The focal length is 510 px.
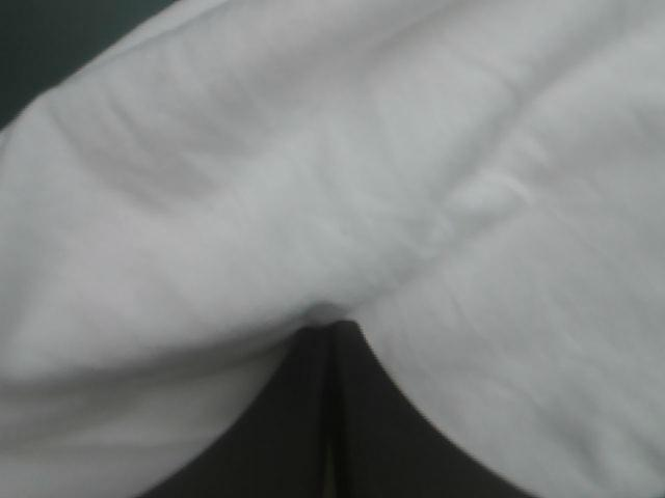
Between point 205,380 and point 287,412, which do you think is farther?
point 205,380

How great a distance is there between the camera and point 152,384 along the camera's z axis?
11.8 cm

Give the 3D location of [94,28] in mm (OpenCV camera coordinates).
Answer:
(-52, -43, 114)

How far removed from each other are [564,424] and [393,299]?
0.184 feet

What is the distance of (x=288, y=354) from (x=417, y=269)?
44 mm

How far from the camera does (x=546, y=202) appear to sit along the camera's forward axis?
5.27 inches

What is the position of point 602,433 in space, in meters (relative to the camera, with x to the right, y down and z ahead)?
(0.071, 0.054, 0.135)

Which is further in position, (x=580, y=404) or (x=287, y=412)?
(x=580, y=404)

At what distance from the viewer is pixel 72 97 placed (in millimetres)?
115

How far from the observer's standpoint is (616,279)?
0.137 metres

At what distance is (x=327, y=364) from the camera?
97 millimetres

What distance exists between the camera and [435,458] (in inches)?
2.63

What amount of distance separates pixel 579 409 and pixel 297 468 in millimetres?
100

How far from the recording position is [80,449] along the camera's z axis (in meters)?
0.118

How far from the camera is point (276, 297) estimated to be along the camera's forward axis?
0.382 feet

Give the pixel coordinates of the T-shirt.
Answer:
(312, 156)
